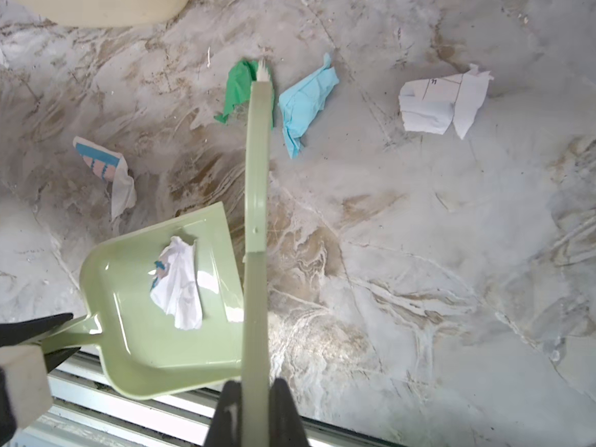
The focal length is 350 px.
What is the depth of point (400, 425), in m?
0.311
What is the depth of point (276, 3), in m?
0.328
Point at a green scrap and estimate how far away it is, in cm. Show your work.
Pixel: (239, 88)
Edge pixels: (229, 115), (247, 59)
Size in the image = √((247 - 229)² + (115 - 59)²) = 59 px
Physical size ≈ 5.3 cm
Distance = focal length × physical size / size in the image = 350 × 5.3 / 59 = 31.4 cm
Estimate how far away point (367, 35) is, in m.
0.312
